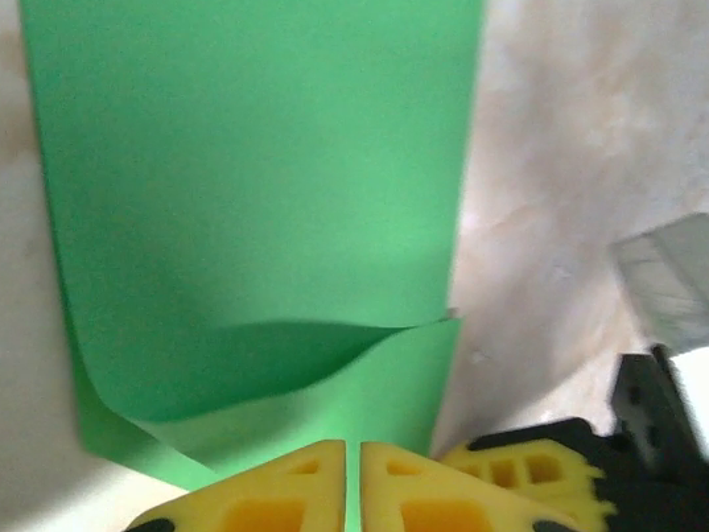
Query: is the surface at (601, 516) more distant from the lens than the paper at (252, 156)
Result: yes
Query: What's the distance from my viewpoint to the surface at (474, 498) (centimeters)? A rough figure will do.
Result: 7 centimeters
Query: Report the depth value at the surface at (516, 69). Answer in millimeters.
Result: 141 millimeters
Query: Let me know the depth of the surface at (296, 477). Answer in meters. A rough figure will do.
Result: 0.08 meters
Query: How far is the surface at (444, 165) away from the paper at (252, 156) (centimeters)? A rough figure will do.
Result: 6 centimeters
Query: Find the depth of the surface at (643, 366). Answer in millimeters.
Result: 167 millimeters
